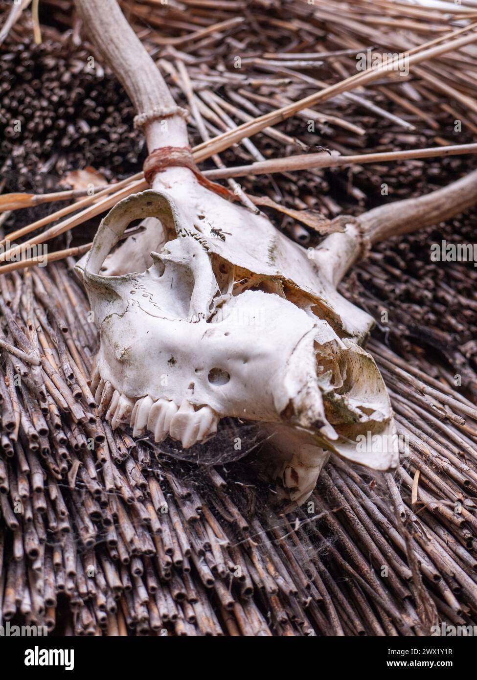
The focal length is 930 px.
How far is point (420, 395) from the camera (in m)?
0.67
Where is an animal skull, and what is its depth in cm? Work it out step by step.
Position in the image: (233, 337)
Opposite edges: (99, 231), (396, 462)
Apparent size = √((396 - 99)² + (462 - 231)²) = 376 px
Actual size ≈ 22.0 cm
Distance = focal length · actual size / apparent size = 930 · 22.0 / 376 = 54.4 cm
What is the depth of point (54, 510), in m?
0.52
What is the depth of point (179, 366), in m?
0.53
